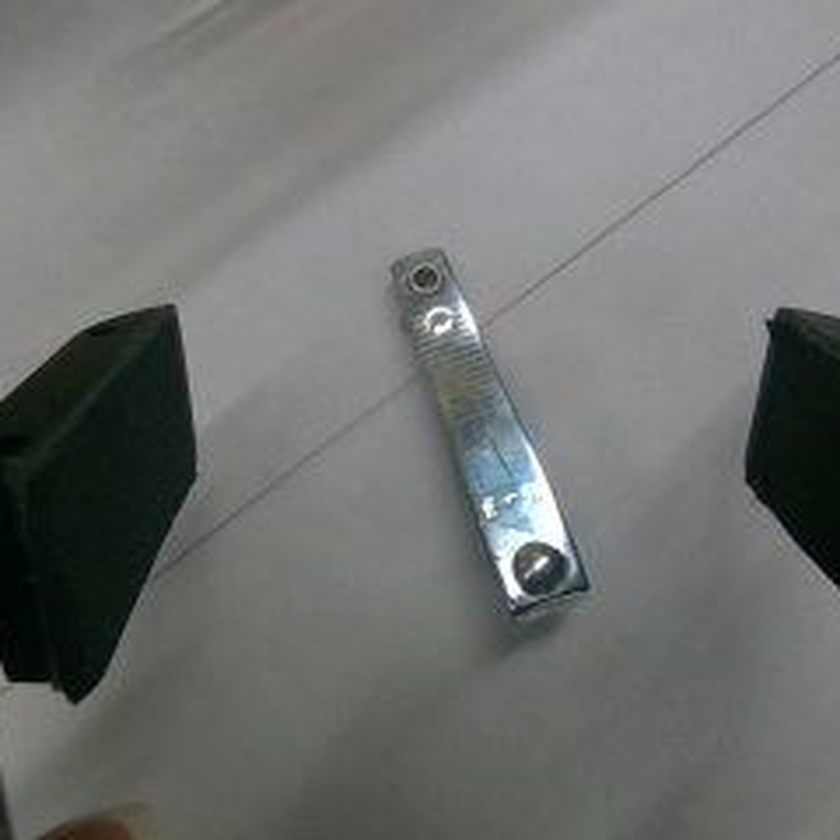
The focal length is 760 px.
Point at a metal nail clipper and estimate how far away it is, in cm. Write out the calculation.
Pixel: (488, 435)
Endpoints: (421, 254), (553, 608)
Span in the image = sqrt((553 - 421)^2 + (608 - 254)^2) = 378 px
True span ≈ 5.8 cm
Depth = focal length * true span / span in the image = 760 * 5.8 / 378 = 11.7 cm
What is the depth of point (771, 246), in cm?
12.6
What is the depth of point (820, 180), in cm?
12.9
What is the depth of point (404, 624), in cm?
11.3
